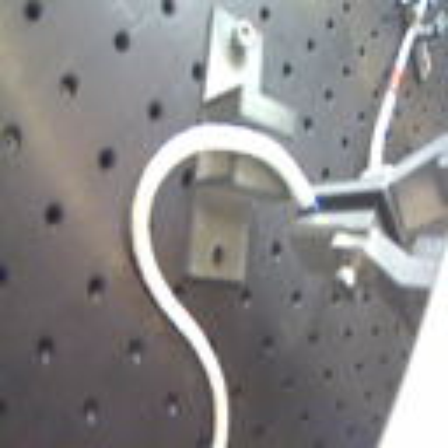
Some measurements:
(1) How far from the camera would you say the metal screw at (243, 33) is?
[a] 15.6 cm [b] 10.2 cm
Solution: a
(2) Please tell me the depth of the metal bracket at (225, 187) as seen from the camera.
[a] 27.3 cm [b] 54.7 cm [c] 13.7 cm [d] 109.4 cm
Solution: c
